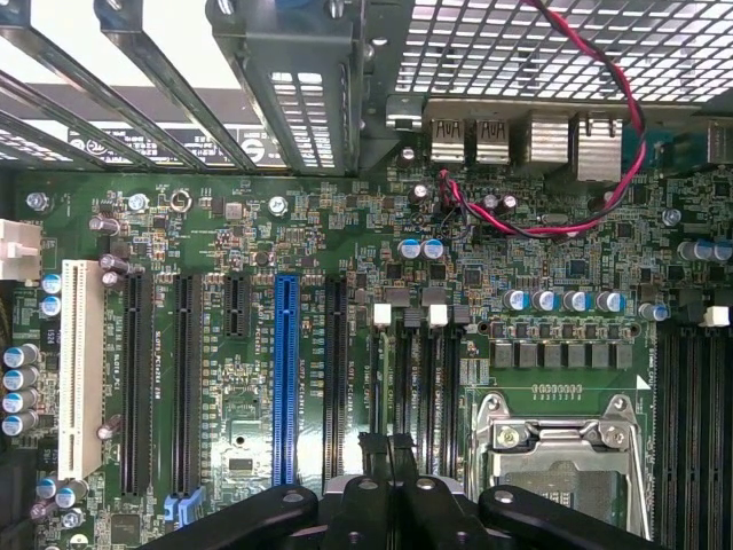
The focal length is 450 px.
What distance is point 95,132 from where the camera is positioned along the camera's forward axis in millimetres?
146

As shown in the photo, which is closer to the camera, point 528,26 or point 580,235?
point 528,26

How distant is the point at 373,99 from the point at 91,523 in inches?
8.24

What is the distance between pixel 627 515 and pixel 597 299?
9.5 cm

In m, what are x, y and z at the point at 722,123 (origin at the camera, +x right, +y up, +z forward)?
(0.140, 0.062, 0.175)

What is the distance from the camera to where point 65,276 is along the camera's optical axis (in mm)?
177

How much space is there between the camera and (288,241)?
0.194m

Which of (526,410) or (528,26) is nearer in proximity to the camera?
(528,26)

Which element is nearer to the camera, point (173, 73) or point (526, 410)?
point (173, 73)

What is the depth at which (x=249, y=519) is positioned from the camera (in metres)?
0.090

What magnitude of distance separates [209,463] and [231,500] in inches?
0.74

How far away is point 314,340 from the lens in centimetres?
19.4

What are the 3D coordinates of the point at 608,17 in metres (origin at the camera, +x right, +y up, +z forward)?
(0.060, 0.065, 0.110)

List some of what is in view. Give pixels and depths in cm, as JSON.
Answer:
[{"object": "silver processor socket", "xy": [561, 440], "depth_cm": 19.1}]

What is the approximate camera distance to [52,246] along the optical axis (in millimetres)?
191

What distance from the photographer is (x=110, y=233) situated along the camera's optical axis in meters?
0.191

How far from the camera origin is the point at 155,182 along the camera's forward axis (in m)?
0.192

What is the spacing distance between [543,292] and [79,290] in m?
0.189
